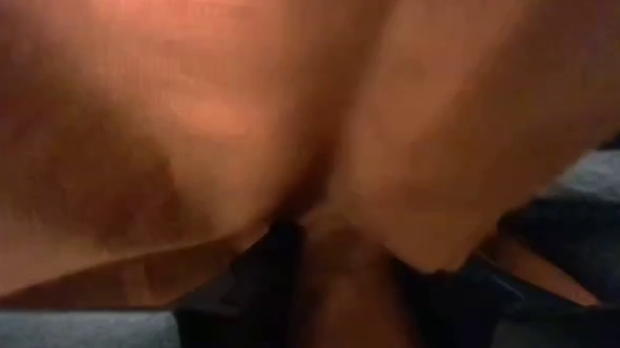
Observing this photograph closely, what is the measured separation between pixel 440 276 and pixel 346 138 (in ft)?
0.14

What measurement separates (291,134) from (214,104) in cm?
2.2

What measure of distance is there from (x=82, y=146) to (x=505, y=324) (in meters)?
0.11

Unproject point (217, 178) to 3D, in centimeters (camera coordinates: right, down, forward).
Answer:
(-2.6, 0.1, 9.7)

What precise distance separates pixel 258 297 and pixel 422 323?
0.05 meters

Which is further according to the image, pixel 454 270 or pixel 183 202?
pixel 183 202

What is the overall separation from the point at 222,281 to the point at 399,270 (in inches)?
2.11

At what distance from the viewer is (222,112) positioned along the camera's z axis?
9.2cm

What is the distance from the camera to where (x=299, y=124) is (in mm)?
91

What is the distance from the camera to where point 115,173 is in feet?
0.32

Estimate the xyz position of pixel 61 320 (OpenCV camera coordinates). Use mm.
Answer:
(-26, 15, 35)

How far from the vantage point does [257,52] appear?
0.09 metres

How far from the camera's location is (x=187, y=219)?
0.332ft

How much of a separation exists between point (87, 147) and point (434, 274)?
0.10m

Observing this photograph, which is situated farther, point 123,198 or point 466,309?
point 123,198

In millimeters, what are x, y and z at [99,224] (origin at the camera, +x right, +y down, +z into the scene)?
(-61, 15, 98)

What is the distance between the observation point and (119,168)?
0.319ft

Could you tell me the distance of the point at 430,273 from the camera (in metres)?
0.08

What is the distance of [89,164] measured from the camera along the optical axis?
9.6 centimetres

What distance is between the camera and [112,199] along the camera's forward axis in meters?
0.10

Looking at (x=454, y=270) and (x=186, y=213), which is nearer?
(x=454, y=270)
